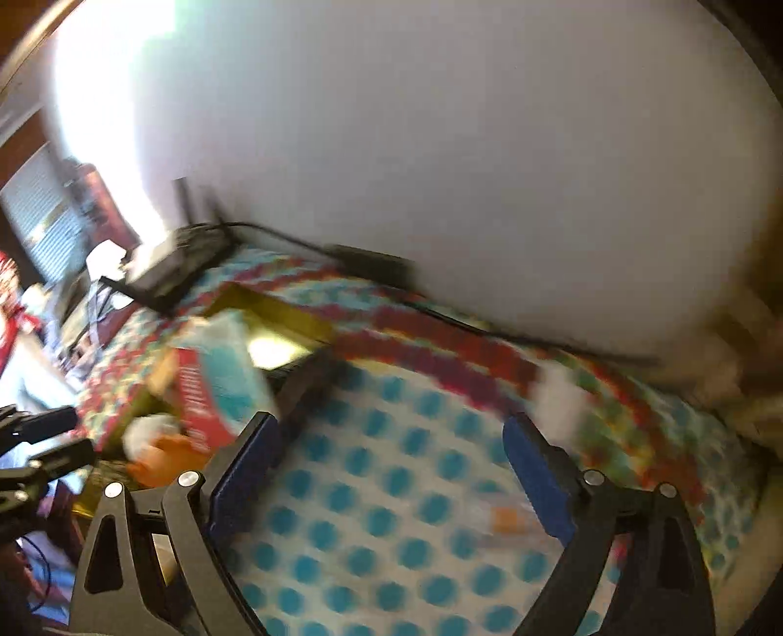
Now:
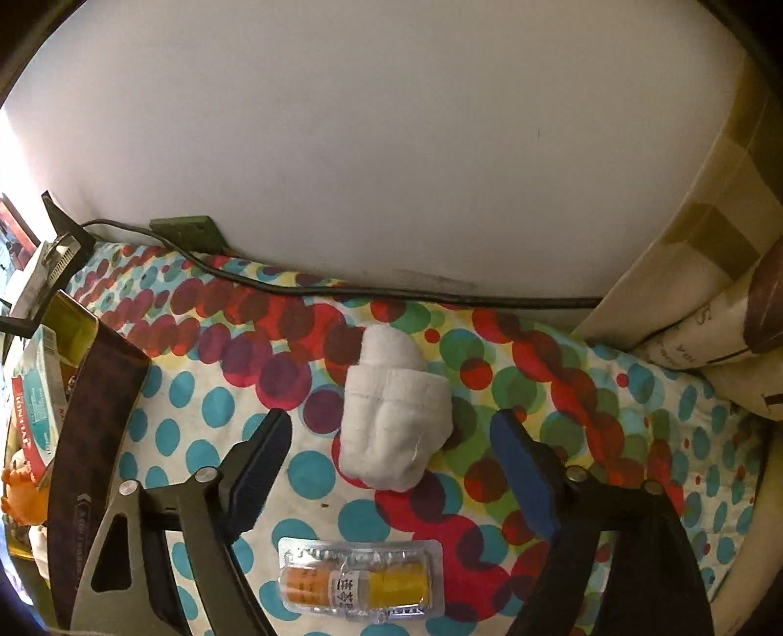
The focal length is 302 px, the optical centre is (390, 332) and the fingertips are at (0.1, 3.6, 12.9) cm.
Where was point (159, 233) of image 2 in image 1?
[338, 256]
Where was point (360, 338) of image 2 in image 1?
[531, 369]
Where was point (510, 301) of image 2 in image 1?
[608, 355]
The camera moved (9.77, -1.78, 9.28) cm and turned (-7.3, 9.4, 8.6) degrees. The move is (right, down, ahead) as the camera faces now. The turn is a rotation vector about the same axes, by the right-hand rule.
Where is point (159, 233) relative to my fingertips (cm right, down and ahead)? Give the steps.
Match in image 1: (338, 256)
Lens distortion: too large to triangulate
Depth by eye ≈ 21.1 cm
Right of the camera ≈ -21.9 cm
Down from the camera ≈ -9.4 cm
Offset = (right, down, depth) − fingertips = (-21.9, -9.4, 21.1) − (0.1, 3.6, 12.9) = (-22.0, -13.0, 8.2) cm
Between the fingers? no
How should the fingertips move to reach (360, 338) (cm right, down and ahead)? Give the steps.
Match in image 1: (531, 369)
Lens distortion: too large to triangulate
Depth by eye ≈ 16.1 cm
Right of the camera = (x − centre x) × depth ÷ focal length = (360 − 390) × 16.1 ÷ 302 = -1.6 cm
Down from the camera = (y − centre y) × depth ÷ focal length = (338 − 332) × 16.1 ÷ 302 = 0.3 cm
Offset = (right, down, depth) − fingertips = (-1.6, 0.3, 16.1) − (0.1, 3.6, 12.9) = (-1.7, -3.3, 3.2) cm
Between the fingers? no
